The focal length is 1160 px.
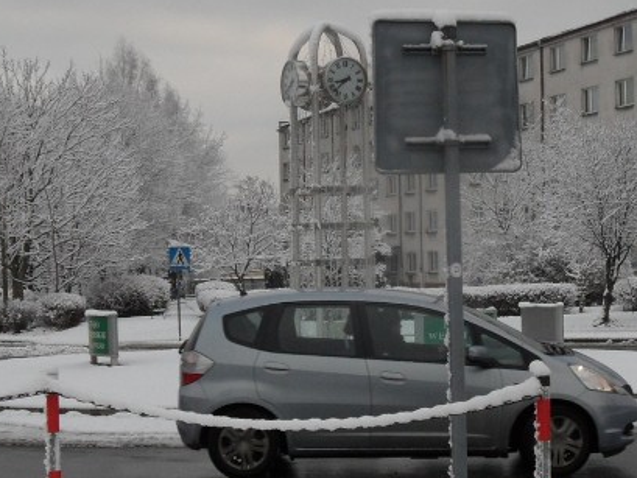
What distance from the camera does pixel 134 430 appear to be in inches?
565

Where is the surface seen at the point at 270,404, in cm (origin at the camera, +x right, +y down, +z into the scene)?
(-42, 144, 1011)

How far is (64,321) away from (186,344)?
3015 centimetres

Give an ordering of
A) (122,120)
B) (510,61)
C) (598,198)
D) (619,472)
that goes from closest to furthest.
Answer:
(510,61)
(619,472)
(598,198)
(122,120)

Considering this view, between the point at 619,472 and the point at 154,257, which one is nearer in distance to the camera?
the point at 619,472

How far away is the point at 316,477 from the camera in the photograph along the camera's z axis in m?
10.5

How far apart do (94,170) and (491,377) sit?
1497 inches

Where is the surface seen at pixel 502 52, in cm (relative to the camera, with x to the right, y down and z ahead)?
(79, -81, 498)

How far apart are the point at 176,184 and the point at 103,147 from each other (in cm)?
1239

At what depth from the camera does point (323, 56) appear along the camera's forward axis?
2236cm

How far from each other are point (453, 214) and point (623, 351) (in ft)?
66.0

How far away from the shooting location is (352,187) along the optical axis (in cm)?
2083

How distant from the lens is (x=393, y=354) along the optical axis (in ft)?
33.2

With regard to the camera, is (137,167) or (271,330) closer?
(271,330)

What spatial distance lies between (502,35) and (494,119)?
366 mm

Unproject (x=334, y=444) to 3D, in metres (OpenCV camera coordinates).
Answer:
(0.14, 1.78, 9.99)

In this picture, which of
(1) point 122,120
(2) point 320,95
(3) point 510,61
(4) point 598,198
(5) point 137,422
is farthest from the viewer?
(1) point 122,120

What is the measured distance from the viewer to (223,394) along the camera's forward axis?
10230mm

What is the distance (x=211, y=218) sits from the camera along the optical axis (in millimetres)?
64797

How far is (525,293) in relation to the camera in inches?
1616

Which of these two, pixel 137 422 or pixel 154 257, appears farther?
pixel 154 257

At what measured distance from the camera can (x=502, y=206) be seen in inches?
2135

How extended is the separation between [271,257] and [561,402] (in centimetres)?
5534
